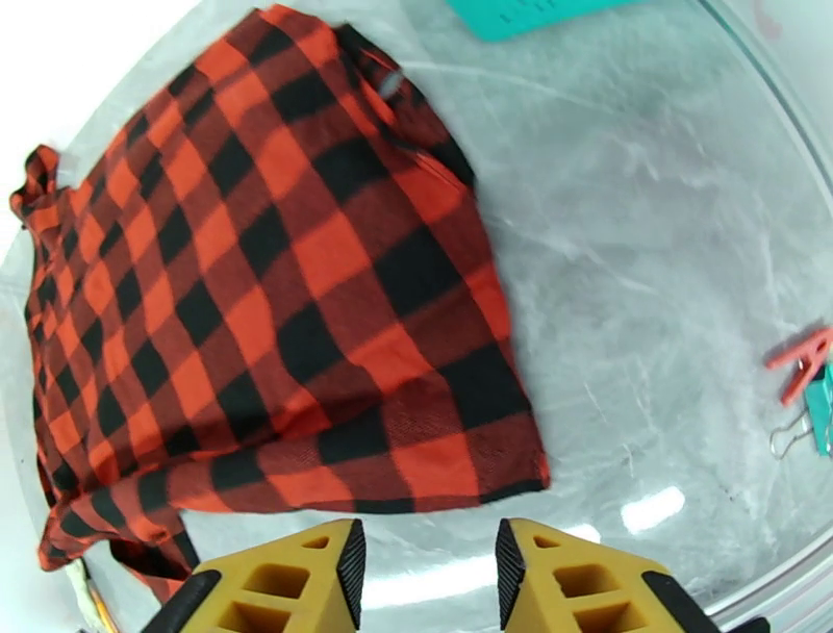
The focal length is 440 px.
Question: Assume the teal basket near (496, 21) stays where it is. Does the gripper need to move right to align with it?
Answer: Yes

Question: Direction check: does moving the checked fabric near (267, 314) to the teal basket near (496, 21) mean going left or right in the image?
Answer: right

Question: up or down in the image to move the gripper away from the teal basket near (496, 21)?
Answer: down

